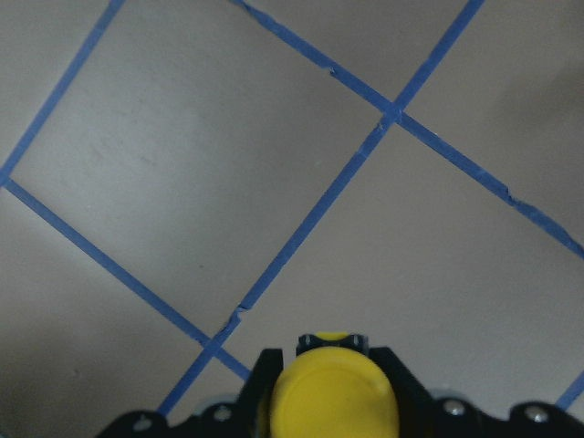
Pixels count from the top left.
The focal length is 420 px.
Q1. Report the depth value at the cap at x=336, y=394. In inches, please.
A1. 5.0 inches

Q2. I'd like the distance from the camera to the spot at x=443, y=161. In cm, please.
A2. 32.5 centimetres

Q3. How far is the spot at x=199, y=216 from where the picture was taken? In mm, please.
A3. 351 millimetres

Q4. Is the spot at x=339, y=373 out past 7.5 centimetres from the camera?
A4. yes

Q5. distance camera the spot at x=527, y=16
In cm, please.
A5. 31.1 centimetres

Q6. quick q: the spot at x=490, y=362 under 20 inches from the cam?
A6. yes

